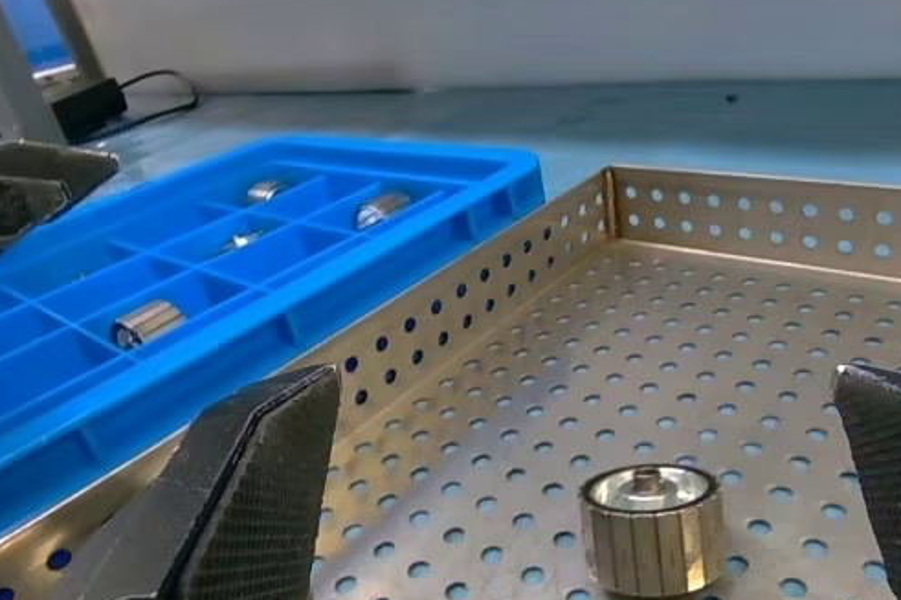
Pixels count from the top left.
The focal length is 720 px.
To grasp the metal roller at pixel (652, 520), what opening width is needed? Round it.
Side to side, the width of the metal roller at pixel (652, 520) is about 3 centimeters.

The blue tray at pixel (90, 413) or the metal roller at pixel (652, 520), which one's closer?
For the metal roller at pixel (652, 520) versus the blue tray at pixel (90, 413), closer to the camera is the metal roller.

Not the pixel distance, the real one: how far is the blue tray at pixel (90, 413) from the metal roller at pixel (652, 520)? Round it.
The distance of the blue tray at pixel (90, 413) from the metal roller at pixel (652, 520) is about 16 centimeters.

